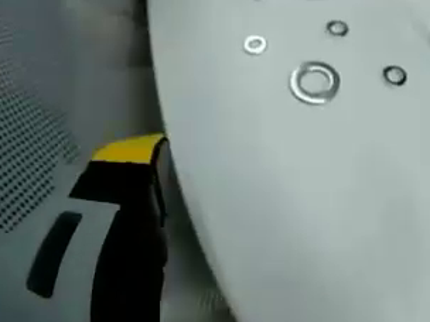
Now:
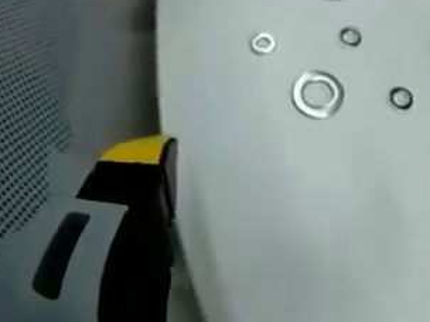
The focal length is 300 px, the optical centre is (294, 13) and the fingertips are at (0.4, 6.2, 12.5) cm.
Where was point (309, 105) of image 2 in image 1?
[307, 93]
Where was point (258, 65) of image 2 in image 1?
[251, 65]
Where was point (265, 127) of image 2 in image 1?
[267, 119]
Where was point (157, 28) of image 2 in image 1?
[152, 47]
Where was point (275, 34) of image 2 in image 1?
[265, 35]
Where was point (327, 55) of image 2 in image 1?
[317, 47]
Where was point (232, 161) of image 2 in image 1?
[239, 156]
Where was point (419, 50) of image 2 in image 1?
[404, 30]
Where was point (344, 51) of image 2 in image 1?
[333, 41]
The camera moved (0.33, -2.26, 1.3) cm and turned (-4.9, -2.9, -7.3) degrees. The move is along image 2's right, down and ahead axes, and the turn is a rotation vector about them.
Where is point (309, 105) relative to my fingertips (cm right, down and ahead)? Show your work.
In image 1: (307, 93)
Lens distortion: small
Corrected for the turn = (307, 93) rotated by (4.9, 2.9, 7.3) degrees = (313, 68)
Disparity in y = 68 - 105 = -37 px
Pixels from centre = 68 - 13 = 55 px
Depth = (focal length * move down - pixels from centre * move ahead) / disparity = (300 * (-2.26) - 55 * 1.3) / (-37) = (-678 - 71.5) / (-37) = -749.5 / (-37) = 20.3 cm
Right of the camera ~ 1.1 cm
Down from the camera ~ 6.4 cm
Offset = (right, down, depth) - fingertips = (1.1, 6.4, 20.3) - (0.4, 6.2, 12.5) = (0.7, 0.2, 7.8) cm
Between the fingers? no
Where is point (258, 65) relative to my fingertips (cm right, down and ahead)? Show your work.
In image 1: (251, 65)
Lens distortion: small
Corrected for the turn = (251, 65) rotated by (4.9, 2.9, 7.3) degrees = (262, 34)
Disparity in y = 34 - 65 = -31 px
Pixels from centre = 34 - 13 = 21 px
Depth = (focal length * move down - pixels from centre * move ahead) / disparity = (300 * (-2.26) - 21 * 1.3) / (-31) = (-678 - 27.3) / (-31) = -705.3 / (-31) = 22.8 cm
Right of the camera = (x - centre x) * depth / focal length = (258 - 294) * 22.8 / 300 = -2.7 cm
Down from the camera = (y - centre y) * depth / focal length = (65 - 13) * 22.8 / 300 = 4.0 cm
Offset = (right, down, depth) - fingertips = (-2.7, 4.0, 22.8) - (0.4, 6.2, 12.5) = (-3.1, -2.2, 10.3) cm
Between the fingers? no
